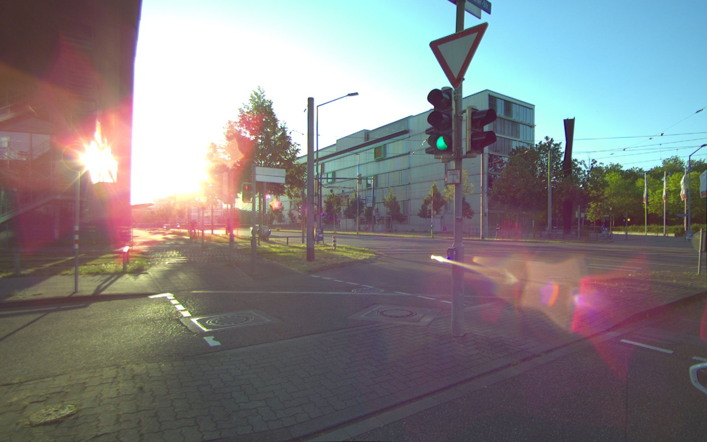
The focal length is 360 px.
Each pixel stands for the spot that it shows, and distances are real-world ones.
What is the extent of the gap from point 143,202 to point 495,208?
2666 inches

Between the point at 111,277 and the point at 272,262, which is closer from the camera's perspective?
the point at 111,277

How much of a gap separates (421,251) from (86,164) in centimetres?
1370

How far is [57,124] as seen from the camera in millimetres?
24354

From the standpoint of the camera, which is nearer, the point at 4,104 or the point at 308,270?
the point at 308,270

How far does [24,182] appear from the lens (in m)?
25.3

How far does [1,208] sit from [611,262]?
38968 mm

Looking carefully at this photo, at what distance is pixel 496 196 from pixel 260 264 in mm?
52161

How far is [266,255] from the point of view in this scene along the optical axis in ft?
52.7

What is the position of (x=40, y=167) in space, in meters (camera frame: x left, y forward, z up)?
(24.62, 28.26, 4.25)

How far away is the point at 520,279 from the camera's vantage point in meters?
9.56

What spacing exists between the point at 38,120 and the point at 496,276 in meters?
34.9

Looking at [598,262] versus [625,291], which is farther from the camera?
[598,262]

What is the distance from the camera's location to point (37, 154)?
3268 cm

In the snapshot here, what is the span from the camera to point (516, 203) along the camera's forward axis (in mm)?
54578

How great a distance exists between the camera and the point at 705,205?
62084 millimetres

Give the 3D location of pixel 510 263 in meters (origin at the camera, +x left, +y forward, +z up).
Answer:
(-5.63, 13.19, -1.38)

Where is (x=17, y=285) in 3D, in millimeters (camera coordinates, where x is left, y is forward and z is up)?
(7833, 8371, -1376)

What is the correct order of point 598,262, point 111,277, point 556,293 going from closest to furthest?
1. point 556,293
2. point 111,277
3. point 598,262

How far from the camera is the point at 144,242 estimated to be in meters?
23.5

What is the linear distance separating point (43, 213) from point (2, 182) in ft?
17.3

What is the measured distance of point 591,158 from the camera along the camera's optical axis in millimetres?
48006

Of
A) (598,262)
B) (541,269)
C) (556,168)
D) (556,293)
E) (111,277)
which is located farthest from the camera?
(556,168)
